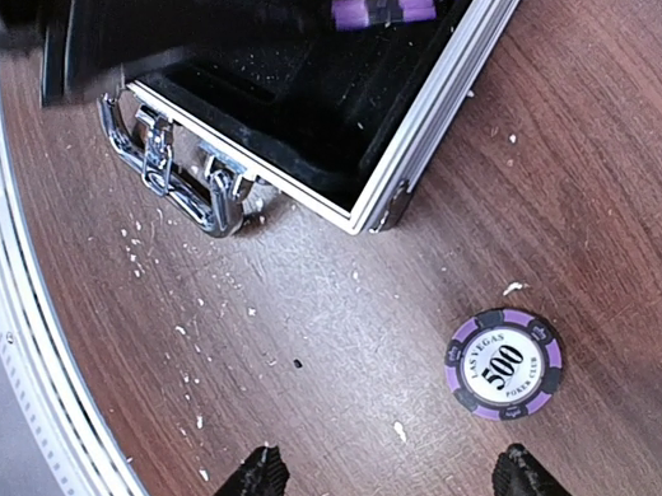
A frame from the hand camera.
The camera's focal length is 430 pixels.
Query: Distance of the chip seen at column 503, row 364 from the gripper fingertips in millimeters?
Result: 59
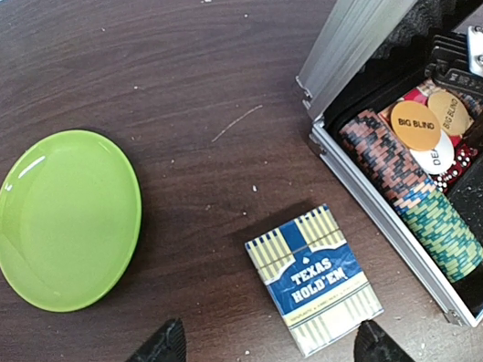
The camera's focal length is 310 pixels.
Query: Distance of the green plate seen at column 66, row 217 from the gripper fingertips in millimeters?
Result: 213
